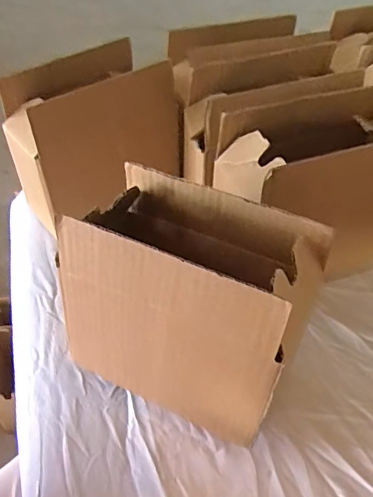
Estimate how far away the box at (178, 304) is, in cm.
37.5
